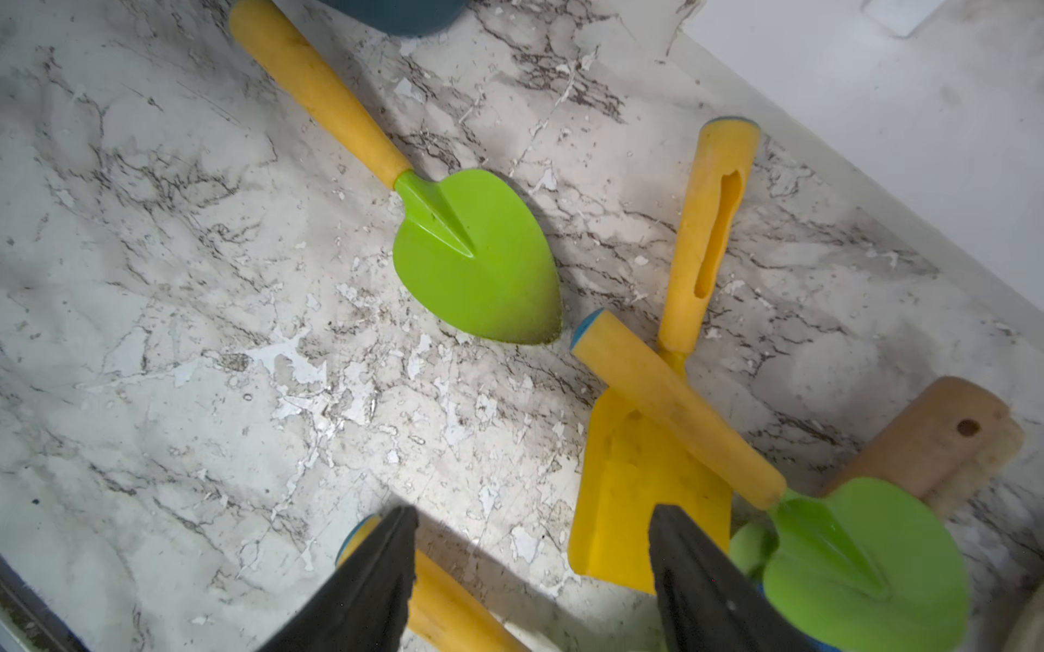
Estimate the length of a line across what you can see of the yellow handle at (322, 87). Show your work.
True size: about 2.2 cm
Edge pixels: (303, 106), (336, 75)
Size in pixels = sqrt((336 - 303)^2 + (106 - 75)^2) = 45 px
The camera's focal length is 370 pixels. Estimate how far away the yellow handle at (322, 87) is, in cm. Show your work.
Distance from the camera = focal length * true size / size in pixels = 370 * 2.2 / 45 = 18.1 cm
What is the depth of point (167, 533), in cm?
19.2
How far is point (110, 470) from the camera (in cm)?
19.6
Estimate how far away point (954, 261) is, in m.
0.176
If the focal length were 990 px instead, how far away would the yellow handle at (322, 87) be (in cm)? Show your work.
Distance from the camera = focal length * true size / size in pixels = 990 * 2.2 / 45 = 48.4 cm
